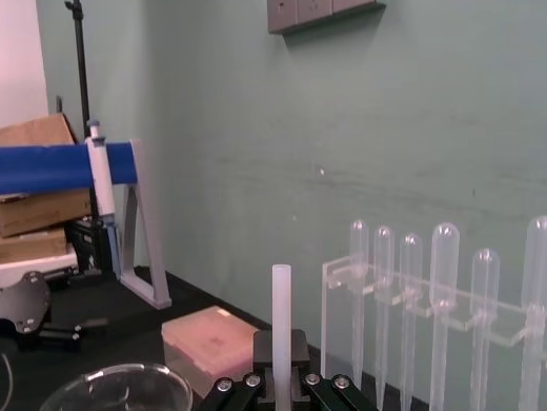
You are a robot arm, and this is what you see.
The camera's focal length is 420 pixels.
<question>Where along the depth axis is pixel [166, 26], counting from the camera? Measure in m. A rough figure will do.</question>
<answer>1.22 m</answer>
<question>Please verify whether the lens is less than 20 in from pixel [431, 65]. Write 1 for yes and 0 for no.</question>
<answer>0</answer>
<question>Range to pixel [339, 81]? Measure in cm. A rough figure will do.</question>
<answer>79 cm</answer>
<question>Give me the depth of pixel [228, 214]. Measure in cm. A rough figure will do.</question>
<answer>112 cm</answer>
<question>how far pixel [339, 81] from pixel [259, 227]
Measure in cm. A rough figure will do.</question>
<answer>41 cm</answer>
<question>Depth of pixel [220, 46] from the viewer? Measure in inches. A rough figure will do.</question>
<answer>41 in</answer>
